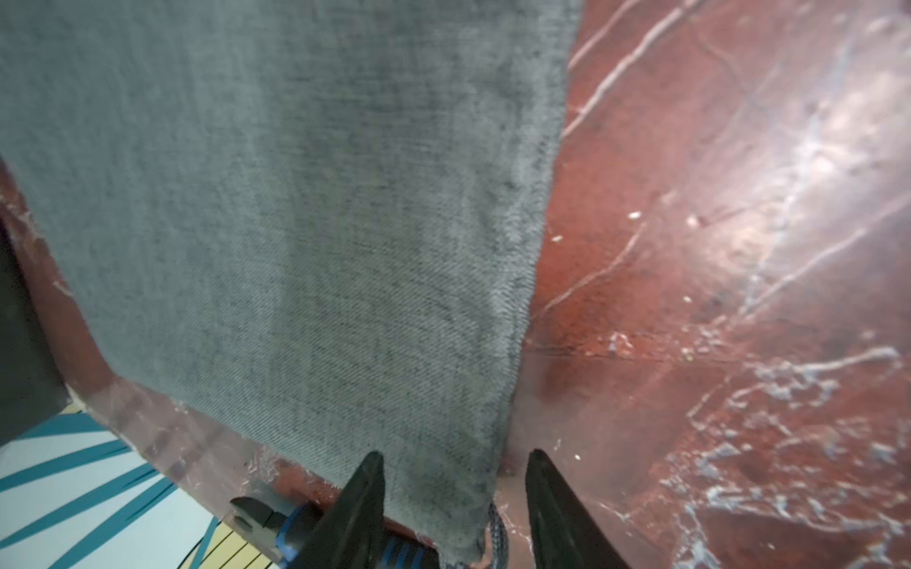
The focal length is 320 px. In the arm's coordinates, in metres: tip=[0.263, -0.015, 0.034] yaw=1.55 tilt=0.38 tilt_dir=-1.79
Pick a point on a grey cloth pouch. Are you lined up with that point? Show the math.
Grey cloth pouch: pixel (280, 169)
Spot straight below the gripper: (466, 435)
Gap right in the picture ~ -0.058 m
Gap up in the picture ~ 0.077 m
Picture right, in the arm's axes = (cos(yaw), sin(yaw)) = (cos(1.55), sin(1.55)) = (0.021, 1.000)
Picture up, in the arm's axes = (-sin(yaw), cos(yaw)) = (-1.000, 0.021)
Move = gap right * picture right + gap up * picture up = -0.058 * (0.021, 1.000) + 0.077 * (-1.000, 0.021) = (-0.078, -0.056) m
Target = tip + move = (0.263, -0.015) + (-0.078, -0.056) = (0.185, -0.071) m
Distance to move = sqrt((-0.078)**2 + (-0.056)**2) = 0.096 m
Lined up (within 0.02 m)? 0.096 >= 0.02, so no
